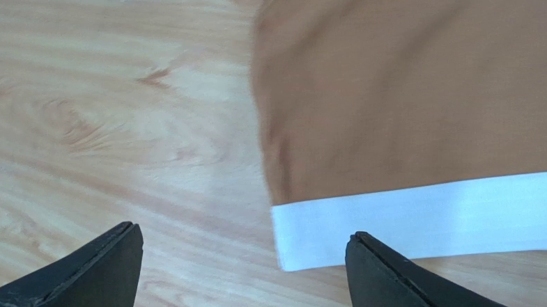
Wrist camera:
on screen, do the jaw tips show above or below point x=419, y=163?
below
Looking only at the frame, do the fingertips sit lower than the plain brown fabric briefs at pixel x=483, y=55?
yes
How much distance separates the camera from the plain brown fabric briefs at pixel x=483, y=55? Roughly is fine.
about 22 cm
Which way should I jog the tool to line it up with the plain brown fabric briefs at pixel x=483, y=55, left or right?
right
